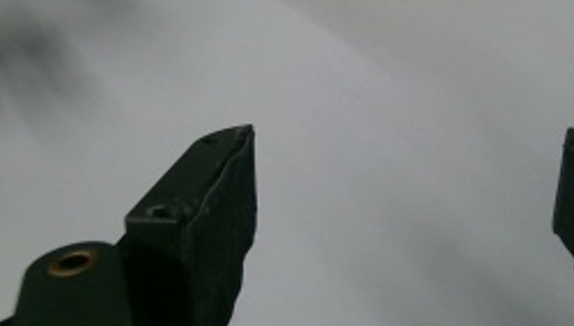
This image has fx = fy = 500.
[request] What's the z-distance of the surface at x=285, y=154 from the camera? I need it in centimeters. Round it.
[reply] 23
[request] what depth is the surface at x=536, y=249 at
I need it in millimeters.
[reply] 169
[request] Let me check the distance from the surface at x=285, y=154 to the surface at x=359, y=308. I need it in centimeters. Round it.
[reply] 8
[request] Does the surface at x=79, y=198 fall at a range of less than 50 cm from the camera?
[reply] Yep.
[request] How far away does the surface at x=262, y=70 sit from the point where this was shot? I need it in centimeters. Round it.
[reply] 27
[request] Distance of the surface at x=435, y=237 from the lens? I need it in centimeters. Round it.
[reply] 19
